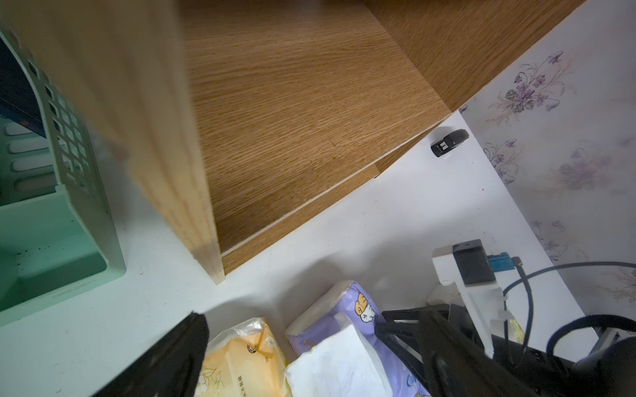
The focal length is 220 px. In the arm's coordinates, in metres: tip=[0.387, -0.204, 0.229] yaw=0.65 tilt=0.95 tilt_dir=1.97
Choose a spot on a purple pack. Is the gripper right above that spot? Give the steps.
Purple pack: at (347, 299)
Where the gripper would land: (257, 312)
Offset right in the picture ≈ 0.097 m
Offset up in the picture ≈ 0.013 m
Picture right, in the arm's axes = (cos(yaw), sin(yaw)) = (cos(0.65), sin(0.65)) = (0.796, 0.605)
Picture up, in the arm's axes = (-sin(yaw), cos(yaw)) = (-0.605, 0.796)
Move = offset right × picture right + offset up × picture up = 0.097 × (0.796, 0.605) + 0.013 × (-0.605, 0.796) = (0.069, 0.069) m
Target = tip + move = (0.387, -0.204) + (0.069, 0.069) = (0.456, -0.135) m
Length of the move = √(0.069² + 0.069²) = 0.098 m
Lined up (within 0.02 m)? 0.098 ≥ 0.02, so no
